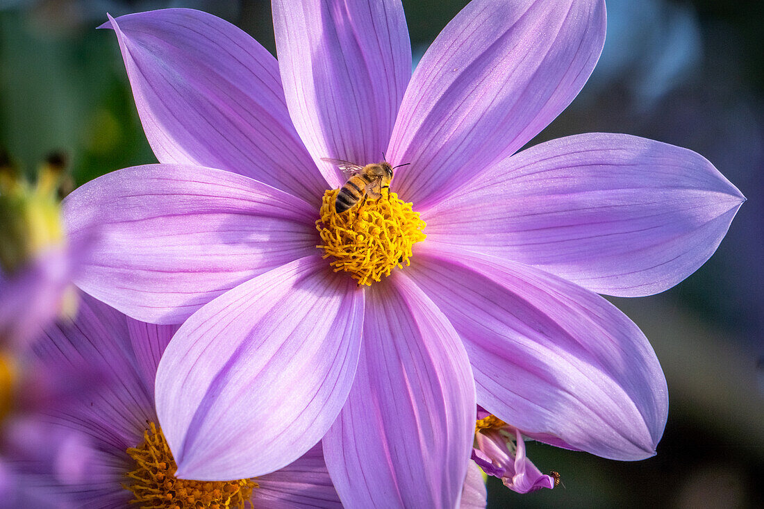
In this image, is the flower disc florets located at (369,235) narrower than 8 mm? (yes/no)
no

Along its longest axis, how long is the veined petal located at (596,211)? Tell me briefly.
It's about 56 mm long.

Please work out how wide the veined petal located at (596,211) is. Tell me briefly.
I'd estimate 28 mm.

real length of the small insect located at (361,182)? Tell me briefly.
Estimated 15 mm.

